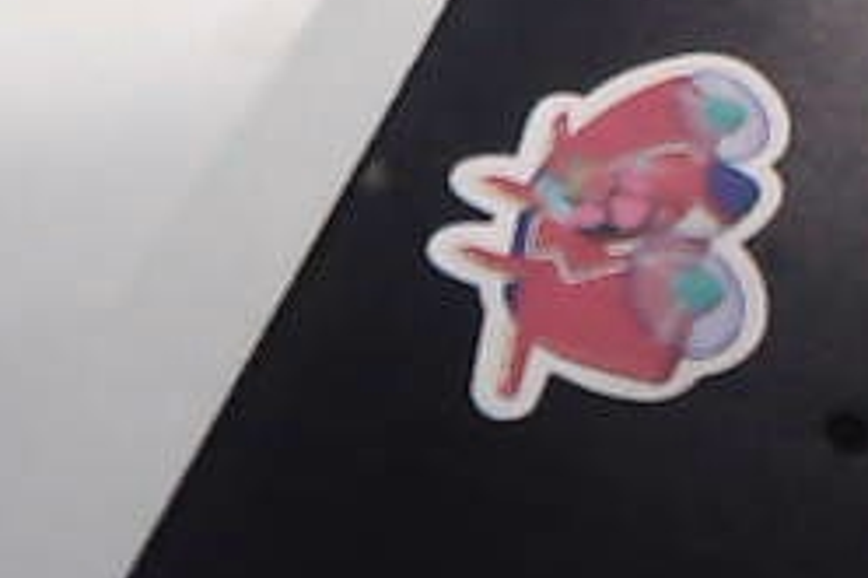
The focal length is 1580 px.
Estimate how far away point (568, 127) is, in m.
0.171
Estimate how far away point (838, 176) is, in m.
0.168
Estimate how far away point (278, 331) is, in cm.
15.2
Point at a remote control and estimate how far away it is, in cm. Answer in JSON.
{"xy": [747, 432], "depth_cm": 14.7}
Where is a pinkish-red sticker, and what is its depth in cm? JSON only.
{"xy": [617, 236], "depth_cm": 16.1}
